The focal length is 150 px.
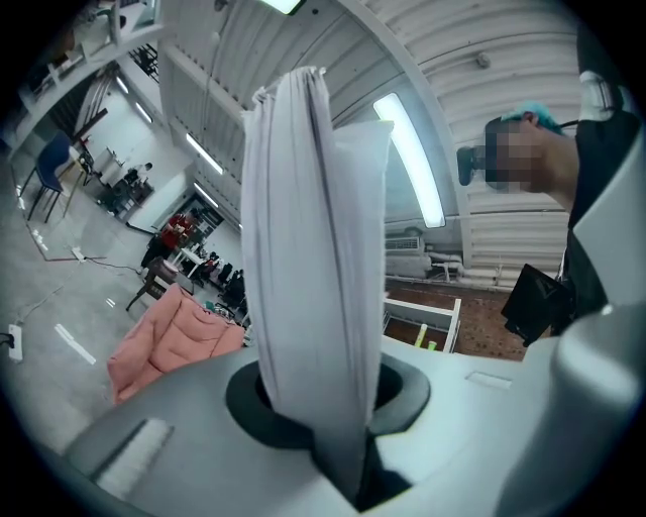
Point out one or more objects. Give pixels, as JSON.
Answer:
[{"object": "page block", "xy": [313, 252]}]

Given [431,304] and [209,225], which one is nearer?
[431,304]

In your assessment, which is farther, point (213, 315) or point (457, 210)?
point (457, 210)

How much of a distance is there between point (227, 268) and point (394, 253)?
17.646ft

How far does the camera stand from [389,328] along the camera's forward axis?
2011mm

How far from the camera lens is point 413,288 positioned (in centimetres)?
218.0

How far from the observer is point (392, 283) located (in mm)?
2486

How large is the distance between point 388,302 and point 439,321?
0.622 metres

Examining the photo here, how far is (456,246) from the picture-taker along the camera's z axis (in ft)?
5.078

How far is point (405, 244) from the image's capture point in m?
1.882

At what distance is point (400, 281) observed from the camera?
2.412 m

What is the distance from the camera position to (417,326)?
176.0 centimetres

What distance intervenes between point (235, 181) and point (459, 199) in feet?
14.174

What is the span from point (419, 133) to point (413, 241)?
4.099ft

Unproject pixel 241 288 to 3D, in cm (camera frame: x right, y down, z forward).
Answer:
(-245.7, 92.4, 426.0)

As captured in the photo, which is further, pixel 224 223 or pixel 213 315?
pixel 224 223

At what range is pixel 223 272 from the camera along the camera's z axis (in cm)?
493.5

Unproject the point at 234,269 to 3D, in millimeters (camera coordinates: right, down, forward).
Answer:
(-3058, 391, 4856)
